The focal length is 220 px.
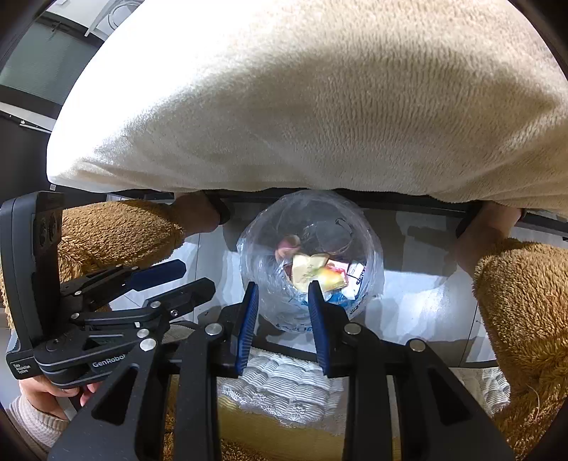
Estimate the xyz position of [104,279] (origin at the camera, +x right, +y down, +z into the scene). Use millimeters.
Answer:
(-150, 38, 137)

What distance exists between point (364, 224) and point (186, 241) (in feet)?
1.865

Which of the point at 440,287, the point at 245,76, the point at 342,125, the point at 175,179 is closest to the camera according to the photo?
the point at 245,76

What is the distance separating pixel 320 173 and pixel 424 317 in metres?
0.431

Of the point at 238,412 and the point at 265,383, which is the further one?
the point at 265,383

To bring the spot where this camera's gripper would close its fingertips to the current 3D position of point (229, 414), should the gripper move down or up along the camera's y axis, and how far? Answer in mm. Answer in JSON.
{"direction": "down", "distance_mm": 202}

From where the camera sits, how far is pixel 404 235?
0.411m

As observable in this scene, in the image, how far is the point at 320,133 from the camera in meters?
0.101

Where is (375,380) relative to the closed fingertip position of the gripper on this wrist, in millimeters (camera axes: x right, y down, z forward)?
(28, 8, -78)

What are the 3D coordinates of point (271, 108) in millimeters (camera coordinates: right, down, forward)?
(-5, -58, 88)

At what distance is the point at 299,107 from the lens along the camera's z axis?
0.277ft

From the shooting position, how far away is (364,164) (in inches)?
4.94

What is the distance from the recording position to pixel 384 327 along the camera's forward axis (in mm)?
415

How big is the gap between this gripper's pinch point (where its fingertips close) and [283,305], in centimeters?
31.4

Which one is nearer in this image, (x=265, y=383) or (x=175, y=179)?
(x=175, y=179)

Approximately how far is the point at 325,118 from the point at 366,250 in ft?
0.968

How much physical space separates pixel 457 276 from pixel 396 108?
466mm

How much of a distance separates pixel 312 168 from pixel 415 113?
0.088 metres

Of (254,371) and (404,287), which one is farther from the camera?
(404,287)

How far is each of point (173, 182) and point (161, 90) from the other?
0.141 m

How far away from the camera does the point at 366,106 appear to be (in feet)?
0.242

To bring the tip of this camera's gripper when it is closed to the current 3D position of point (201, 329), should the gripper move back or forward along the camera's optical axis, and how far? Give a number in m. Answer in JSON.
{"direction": "back", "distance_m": 0.053}

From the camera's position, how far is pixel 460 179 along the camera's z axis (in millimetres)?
104

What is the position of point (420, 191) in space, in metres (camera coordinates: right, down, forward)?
(0.110, -0.035, 0.145)

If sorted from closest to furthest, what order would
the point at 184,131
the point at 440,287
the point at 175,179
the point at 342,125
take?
the point at 342,125 → the point at 184,131 → the point at 175,179 → the point at 440,287

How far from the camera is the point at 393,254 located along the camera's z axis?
0.421m

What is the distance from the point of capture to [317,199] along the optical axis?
0.355 m
